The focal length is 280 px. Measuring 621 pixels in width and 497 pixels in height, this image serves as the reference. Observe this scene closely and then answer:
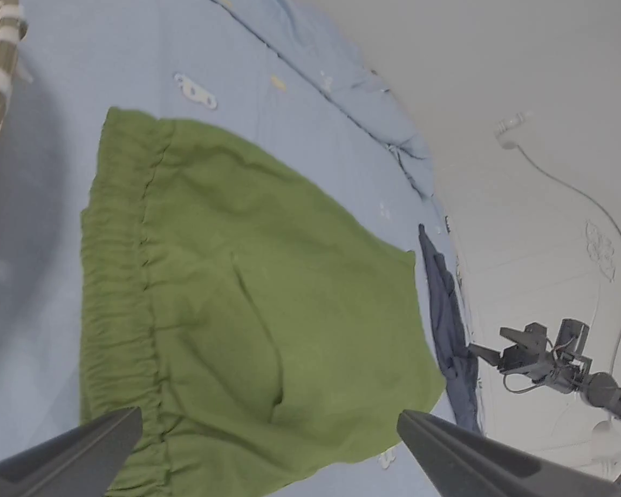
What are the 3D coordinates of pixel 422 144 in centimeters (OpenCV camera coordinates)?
(37.2, -34.4, 88.3)

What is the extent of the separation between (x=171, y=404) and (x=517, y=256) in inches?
47.71

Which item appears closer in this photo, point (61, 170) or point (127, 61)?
point (61, 170)

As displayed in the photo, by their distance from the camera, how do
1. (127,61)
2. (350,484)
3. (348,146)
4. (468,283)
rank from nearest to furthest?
(127,61), (350,484), (348,146), (468,283)

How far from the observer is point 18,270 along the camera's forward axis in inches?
3.55

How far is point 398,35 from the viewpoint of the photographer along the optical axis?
51.28 inches

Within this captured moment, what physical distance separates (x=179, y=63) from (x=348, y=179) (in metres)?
0.302

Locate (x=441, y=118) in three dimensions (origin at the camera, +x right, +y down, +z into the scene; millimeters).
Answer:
(757, -739, 1476)

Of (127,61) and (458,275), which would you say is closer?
(127,61)

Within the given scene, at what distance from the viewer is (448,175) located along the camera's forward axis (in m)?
1.295

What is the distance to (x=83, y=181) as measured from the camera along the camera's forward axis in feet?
0.435

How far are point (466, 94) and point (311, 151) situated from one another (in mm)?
1563

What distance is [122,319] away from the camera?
0.329 ft

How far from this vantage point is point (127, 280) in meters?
0.107

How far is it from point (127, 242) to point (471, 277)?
1192 mm

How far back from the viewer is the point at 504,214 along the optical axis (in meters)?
1.045

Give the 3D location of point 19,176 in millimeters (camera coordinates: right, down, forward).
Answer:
(-156, -45, 101)

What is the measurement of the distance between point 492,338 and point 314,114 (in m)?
0.968

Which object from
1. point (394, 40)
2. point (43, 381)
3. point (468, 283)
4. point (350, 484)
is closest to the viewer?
point (43, 381)

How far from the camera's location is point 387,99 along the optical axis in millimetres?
748

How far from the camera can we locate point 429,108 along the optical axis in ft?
5.506

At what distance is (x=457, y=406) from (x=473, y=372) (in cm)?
12.5

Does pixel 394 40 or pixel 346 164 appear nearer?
pixel 346 164
